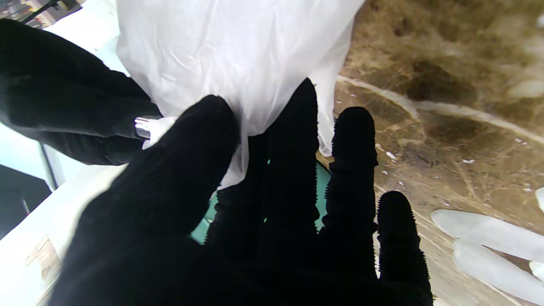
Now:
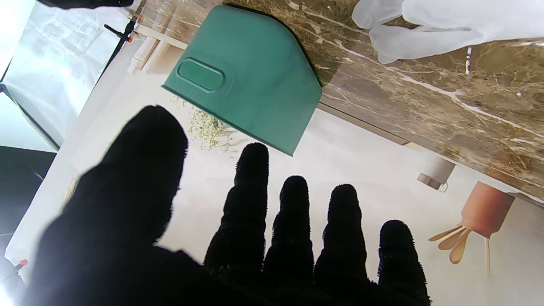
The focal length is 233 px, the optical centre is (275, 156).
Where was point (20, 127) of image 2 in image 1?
[29, 156]
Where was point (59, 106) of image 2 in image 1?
hidden
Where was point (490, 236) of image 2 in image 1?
out of view
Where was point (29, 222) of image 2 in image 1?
out of view
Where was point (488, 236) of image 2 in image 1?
out of view
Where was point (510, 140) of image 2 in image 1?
out of view
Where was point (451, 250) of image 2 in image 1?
out of view
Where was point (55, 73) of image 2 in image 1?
hidden
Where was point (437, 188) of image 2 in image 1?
out of view
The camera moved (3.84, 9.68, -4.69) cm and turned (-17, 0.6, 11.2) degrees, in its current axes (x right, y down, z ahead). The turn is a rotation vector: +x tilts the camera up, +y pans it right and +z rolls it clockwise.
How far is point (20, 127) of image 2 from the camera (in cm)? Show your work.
In image 1: (29, 156)
Lens distortion: too large to triangulate
Depth by eye ≈ 219.8 cm
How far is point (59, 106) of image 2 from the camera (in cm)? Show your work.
In image 1: hidden, so can't triangulate
Depth by eye ≈ 168.4 cm
